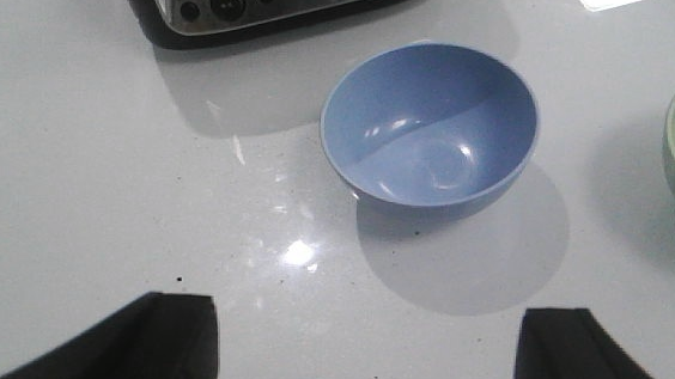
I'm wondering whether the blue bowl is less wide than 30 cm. Yes.
